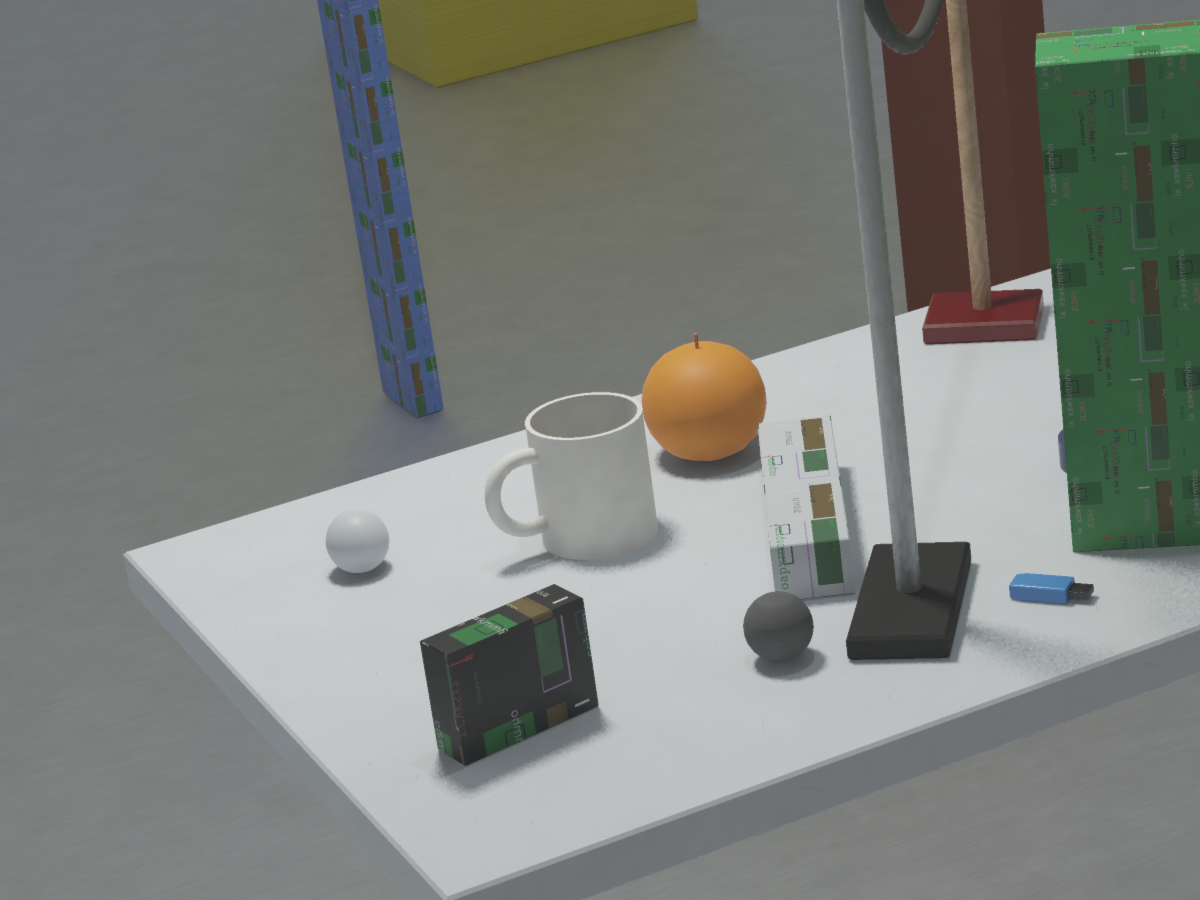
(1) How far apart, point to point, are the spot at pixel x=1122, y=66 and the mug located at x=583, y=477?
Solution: about 1.4 feet
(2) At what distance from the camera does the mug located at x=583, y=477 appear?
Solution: about 6.3 feet
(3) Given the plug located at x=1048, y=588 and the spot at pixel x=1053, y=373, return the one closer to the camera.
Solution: the plug located at x=1048, y=588
